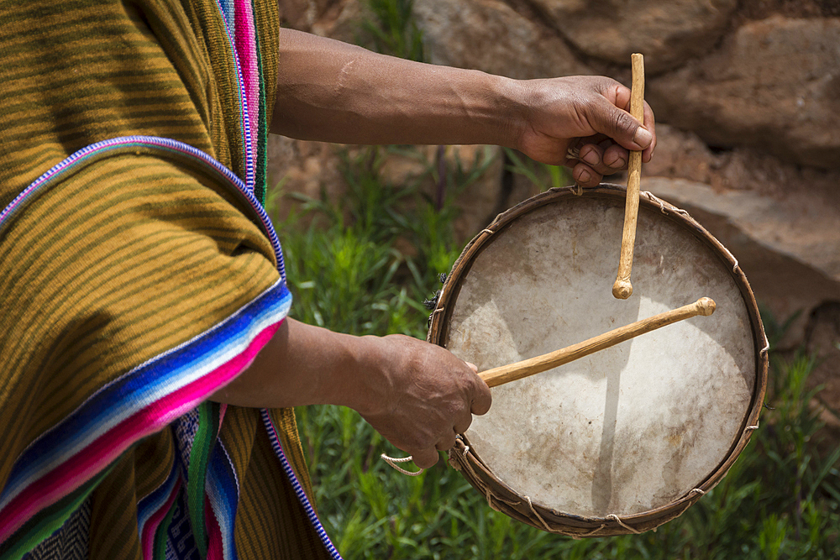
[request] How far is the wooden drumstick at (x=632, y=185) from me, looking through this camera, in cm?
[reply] approximately 94.2 centimetres
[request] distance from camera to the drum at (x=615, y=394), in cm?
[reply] approximately 98.5 centimetres
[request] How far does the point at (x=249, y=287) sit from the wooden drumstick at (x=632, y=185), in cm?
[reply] approximately 37.9 centimetres
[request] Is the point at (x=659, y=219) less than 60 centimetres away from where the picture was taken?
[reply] no
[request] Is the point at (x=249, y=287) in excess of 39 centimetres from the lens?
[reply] yes
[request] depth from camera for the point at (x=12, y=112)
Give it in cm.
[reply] approximately 69.6 centimetres
